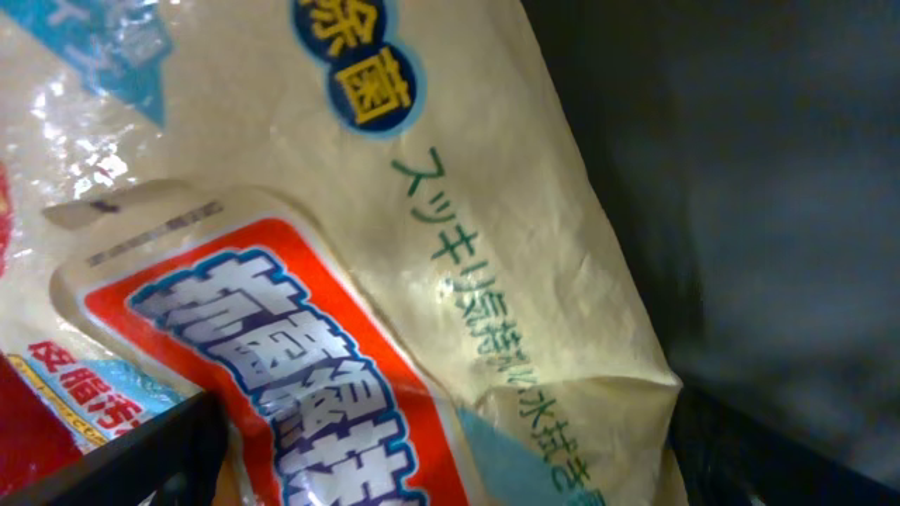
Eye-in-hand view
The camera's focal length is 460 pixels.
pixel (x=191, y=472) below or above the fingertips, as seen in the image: Below
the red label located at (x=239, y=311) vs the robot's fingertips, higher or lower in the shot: Higher
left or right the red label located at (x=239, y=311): Left
